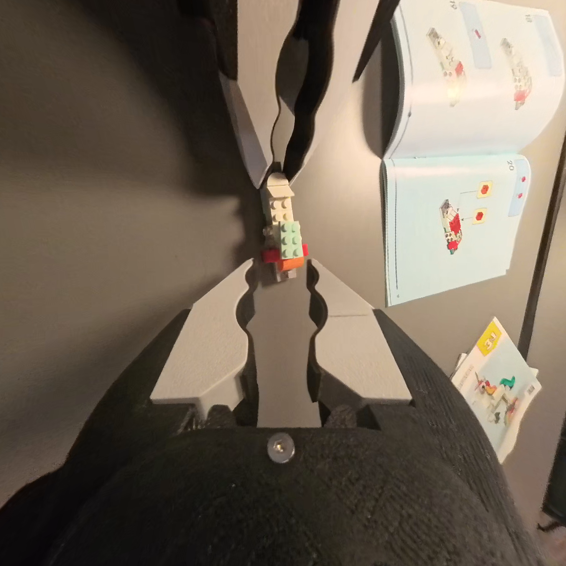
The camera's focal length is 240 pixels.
In the real scene, the spot at pixel <209, 82> and the spot at pixel <90, 1> are separated by six centimetres, point to point.
The spot at pixel <234, 265> appears at a camera distance of seventeen centimetres.
From the lens, the spot at pixel <170, 81> is about fourteen centimetres away.
Measured in 3D, the distance from the spot at pixel <170, 81> to the spot at pixel <565, 35> is thirty-nine centimetres.
